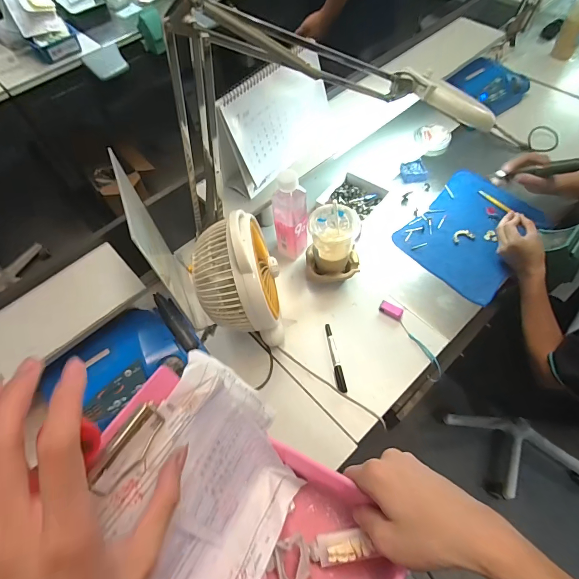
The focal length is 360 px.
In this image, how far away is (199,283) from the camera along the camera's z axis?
1.969 ft

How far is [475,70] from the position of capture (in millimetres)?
1058

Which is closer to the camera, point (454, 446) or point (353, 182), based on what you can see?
point (353, 182)

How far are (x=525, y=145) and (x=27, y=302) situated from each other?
48.05 inches

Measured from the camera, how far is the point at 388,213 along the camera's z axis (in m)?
0.877

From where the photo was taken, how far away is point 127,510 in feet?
0.875

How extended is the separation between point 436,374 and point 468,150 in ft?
2.334

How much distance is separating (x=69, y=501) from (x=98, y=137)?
2123 millimetres

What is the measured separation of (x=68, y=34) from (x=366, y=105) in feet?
4.486

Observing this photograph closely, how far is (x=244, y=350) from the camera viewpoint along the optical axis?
0.722 m

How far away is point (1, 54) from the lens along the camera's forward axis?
4.820 ft

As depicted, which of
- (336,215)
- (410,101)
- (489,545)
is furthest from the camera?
(410,101)

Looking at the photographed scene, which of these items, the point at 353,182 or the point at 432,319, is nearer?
the point at 432,319

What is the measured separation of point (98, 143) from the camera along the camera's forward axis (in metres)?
1.902

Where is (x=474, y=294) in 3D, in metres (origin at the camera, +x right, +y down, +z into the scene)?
(0.389, 0.010, 0.757)

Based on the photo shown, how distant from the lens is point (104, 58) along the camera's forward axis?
1486 mm

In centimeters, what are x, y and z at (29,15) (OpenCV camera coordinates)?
(-98.9, -104.3, 137.1)

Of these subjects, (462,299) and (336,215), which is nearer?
(336,215)

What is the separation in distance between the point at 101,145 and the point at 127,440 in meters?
2.074

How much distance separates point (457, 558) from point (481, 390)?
92.9 centimetres

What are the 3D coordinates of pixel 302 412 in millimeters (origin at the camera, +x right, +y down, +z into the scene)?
(23, 219, 644)

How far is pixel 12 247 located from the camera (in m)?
1.844

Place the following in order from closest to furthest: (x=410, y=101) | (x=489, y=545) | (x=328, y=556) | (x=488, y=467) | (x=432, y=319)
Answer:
(x=489, y=545), (x=328, y=556), (x=432, y=319), (x=410, y=101), (x=488, y=467)
